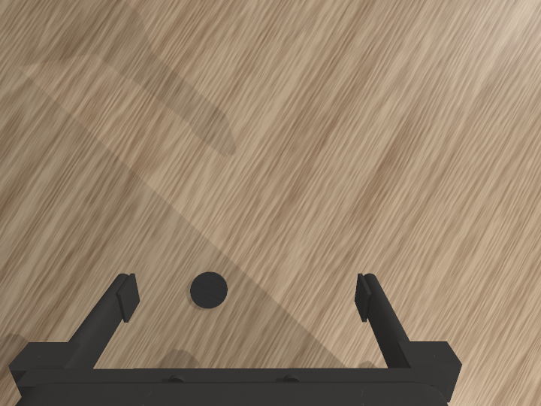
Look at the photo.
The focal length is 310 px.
Tell me the sideways distance I'd have to cover to line up with the coin. Answer in mm. Return JSON. Positive means right.
Answer:
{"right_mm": -27}
How far apart sideways are the gripper tips and the point at (x=5, y=392), and in what direction? Answer in mm. Return JSON. Count right as positive.
Answer:
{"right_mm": -145}
What is the fingertip distance to the point at (x=470, y=213)? Answer in mm. Return JSON.
Answer:
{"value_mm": 176}
Estimate how much forward motion is left before the fingertips draw even with the coin. Answer in mm. Return JSON.
Answer:
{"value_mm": 39}
